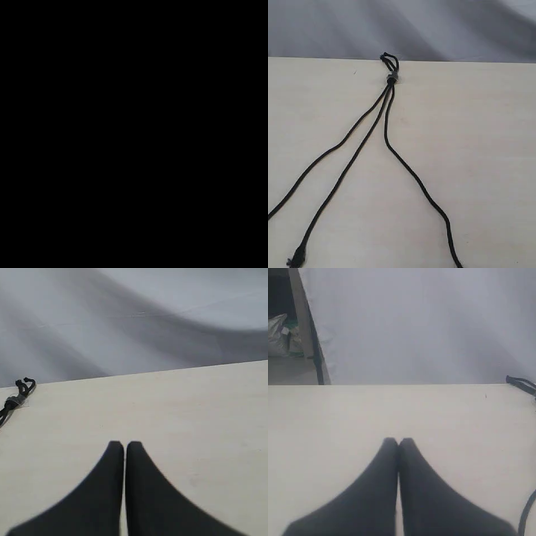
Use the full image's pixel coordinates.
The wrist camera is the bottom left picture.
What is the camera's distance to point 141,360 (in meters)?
1.006

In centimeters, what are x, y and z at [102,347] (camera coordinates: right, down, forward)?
(-11.0, -18.8, 97.5)

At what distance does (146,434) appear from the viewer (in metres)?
0.481

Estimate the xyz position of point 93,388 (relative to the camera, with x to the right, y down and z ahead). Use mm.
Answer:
(-97, -31, 666)

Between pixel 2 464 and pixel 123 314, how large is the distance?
2.030 ft

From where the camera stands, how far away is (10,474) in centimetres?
43.3

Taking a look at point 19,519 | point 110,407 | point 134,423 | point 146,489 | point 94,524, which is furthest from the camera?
point 110,407

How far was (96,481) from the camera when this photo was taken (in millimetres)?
85

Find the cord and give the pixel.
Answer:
[14, 402]

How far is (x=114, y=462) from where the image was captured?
0.098 meters

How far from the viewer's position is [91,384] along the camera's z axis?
0.687 metres

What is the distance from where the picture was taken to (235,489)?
1.195 feet

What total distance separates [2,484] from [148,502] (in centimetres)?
40.6

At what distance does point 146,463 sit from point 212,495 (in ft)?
0.955

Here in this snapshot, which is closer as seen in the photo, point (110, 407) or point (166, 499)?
point (166, 499)

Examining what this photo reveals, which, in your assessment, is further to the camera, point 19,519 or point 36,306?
point 36,306

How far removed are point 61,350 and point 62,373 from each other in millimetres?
91

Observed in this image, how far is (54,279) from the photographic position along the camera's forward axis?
0.839 meters
